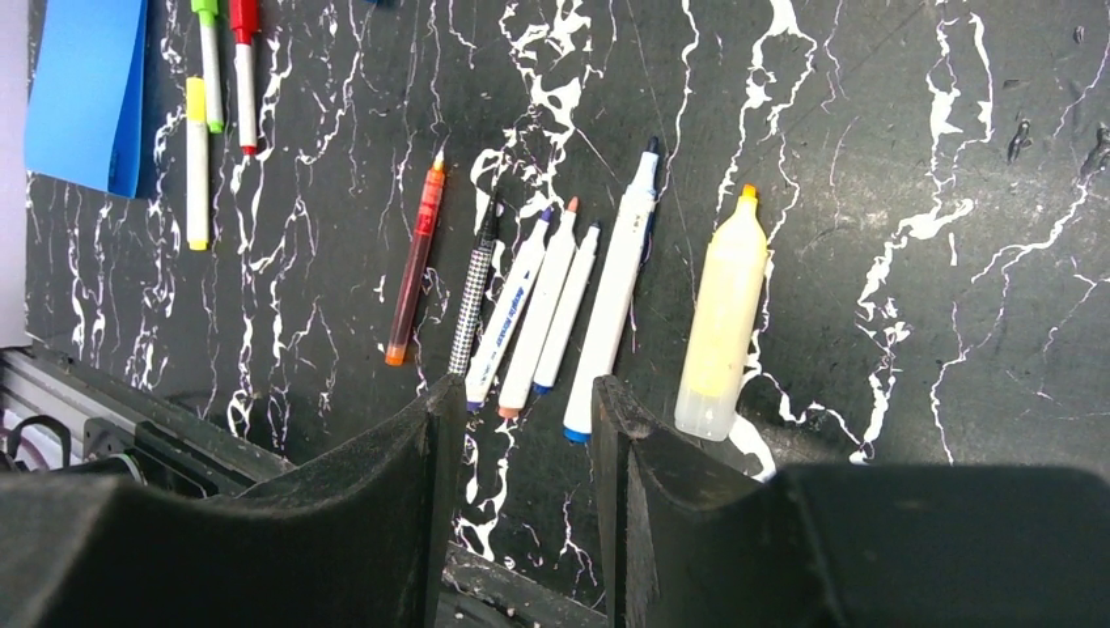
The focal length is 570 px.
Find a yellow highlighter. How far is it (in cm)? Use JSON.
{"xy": [723, 315], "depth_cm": 22.5}
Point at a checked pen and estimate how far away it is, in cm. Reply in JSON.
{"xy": [473, 289], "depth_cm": 29.1}
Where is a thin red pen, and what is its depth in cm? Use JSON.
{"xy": [414, 262], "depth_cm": 31.0}
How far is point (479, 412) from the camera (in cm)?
30.3
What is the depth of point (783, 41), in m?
0.222
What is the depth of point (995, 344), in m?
0.194
